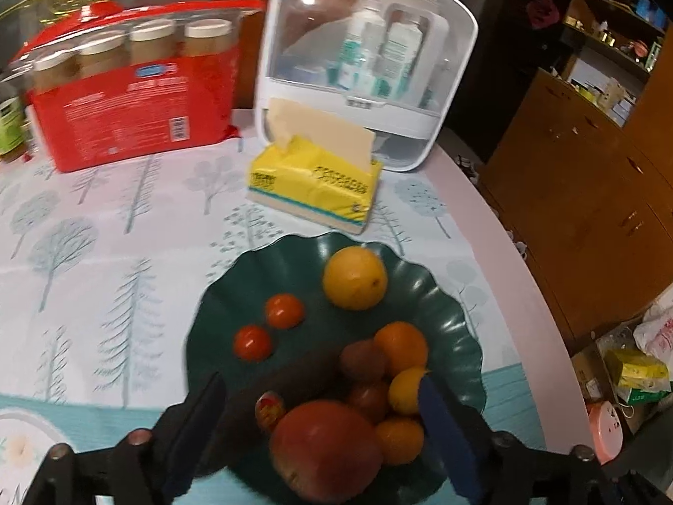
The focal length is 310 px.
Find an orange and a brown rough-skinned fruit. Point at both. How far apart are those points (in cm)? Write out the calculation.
Orange: at (401, 437), depth: about 18.4 cm
Brown rough-skinned fruit: at (363, 362), depth: about 20.4 cm
Offset across the image: about 5.4 cm
Depth offset = 20.4 - 18.4 = 2.0 cm
Straight-line distance = sqrt(offset across the image^2 + depth offset^2) = sqrt(5.4^2 + 2.0^2) = 5.8 cm
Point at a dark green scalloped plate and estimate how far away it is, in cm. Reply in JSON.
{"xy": [290, 265], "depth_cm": 27.6}
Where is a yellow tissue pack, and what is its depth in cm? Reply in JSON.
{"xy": [304, 181], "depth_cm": 29.9}
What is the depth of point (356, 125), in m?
0.333
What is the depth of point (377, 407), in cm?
19.6
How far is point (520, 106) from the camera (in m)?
1.373
